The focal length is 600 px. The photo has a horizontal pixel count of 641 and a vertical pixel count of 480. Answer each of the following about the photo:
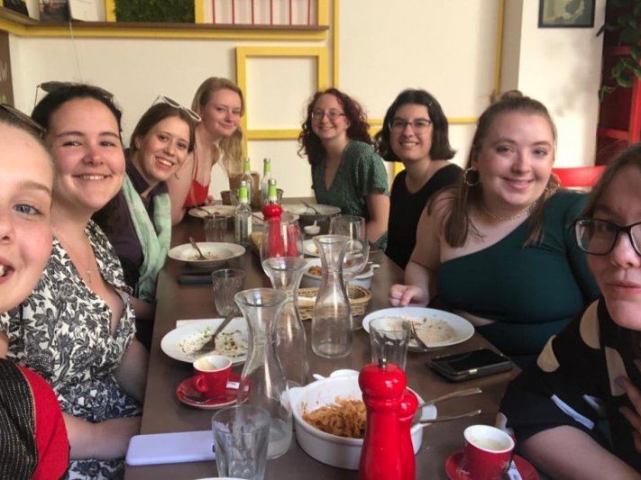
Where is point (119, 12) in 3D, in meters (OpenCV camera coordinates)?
(-1.32, -1.50, 3.89)

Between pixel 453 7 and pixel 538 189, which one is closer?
pixel 538 189

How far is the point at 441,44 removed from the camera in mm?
4302

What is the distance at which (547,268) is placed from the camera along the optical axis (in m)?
1.58

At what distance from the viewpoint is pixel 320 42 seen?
4.18 metres

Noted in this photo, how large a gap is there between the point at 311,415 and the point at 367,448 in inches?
8.3

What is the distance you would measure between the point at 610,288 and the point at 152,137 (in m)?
1.91

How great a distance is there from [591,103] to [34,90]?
3820mm

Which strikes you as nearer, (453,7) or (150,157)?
(150,157)

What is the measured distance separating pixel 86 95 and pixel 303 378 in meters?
1.01

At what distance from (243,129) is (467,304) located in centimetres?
288

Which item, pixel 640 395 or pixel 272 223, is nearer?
pixel 640 395

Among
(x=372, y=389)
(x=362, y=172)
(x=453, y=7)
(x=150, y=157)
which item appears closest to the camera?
(x=372, y=389)

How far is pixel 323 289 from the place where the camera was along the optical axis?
1.31 metres

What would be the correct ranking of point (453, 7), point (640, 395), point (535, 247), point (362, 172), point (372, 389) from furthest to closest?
point (453, 7) → point (362, 172) → point (535, 247) → point (640, 395) → point (372, 389)

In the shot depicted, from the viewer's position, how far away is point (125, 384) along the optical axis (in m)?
1.61

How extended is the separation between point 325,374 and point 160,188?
1539 millimetres

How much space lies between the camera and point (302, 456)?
949 millimetres

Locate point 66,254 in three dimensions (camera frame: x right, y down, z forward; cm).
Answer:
(-61, 3, 142)

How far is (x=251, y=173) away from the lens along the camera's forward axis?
3.40 m

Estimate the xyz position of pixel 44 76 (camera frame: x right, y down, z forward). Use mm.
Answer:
(-1842, -1089, 3948)

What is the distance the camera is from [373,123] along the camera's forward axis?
4364mm

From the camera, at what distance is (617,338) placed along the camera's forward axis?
1.02 meters
